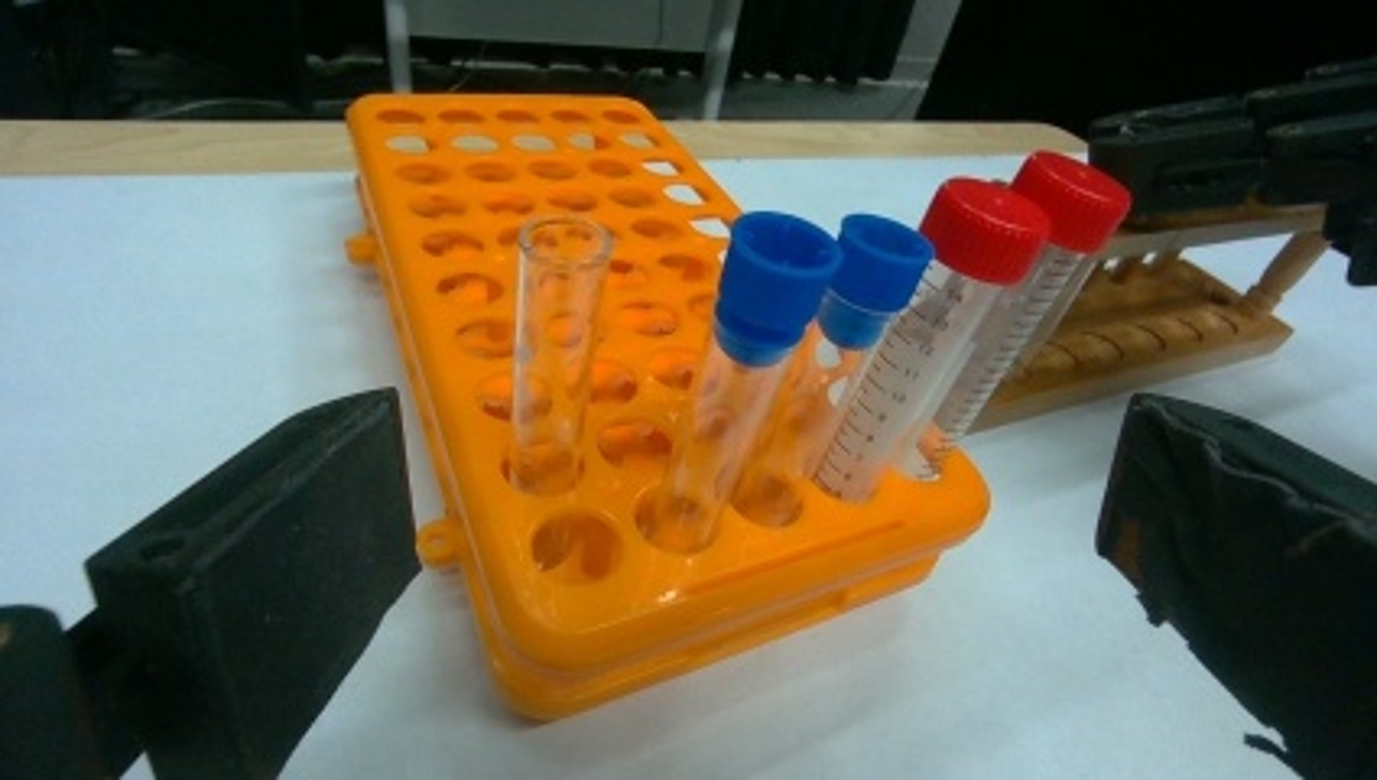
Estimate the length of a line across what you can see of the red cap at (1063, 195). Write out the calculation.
Physical span: about 2.0 cm
Opposite edges: (1025, 167), (1113, 233)
Apparent span = sqrt((1113 - 1025)^2 + (233 - 167)^2) = 110 px
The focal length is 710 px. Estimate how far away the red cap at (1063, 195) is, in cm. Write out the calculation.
Depth = focal length * physical span / apparent span = 710 * 2.0 / 110 = 12.9 cm
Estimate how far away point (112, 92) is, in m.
1.491
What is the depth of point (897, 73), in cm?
260.2
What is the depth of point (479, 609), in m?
0.154
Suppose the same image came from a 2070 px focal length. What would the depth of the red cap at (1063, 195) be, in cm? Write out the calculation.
Depth = focal length * physical span / apparent span = 2070 * 2.0 / 110 = 37.6 cm
